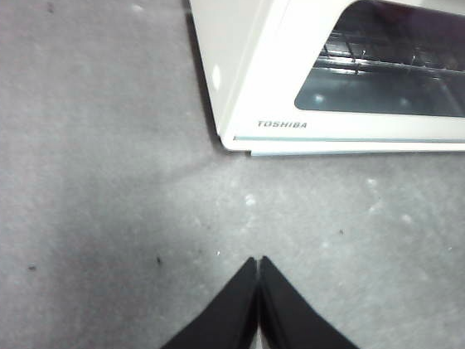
To face the oven at x=329, y=38 head-on, the arm should shift in its camera frame up.
Measured against the claw, the oven at x=329, y=38 lies right.
Only counting the approach direction, the oven at x=329, y=38 is forward of the fingertip plane by 14.1 centimetres.
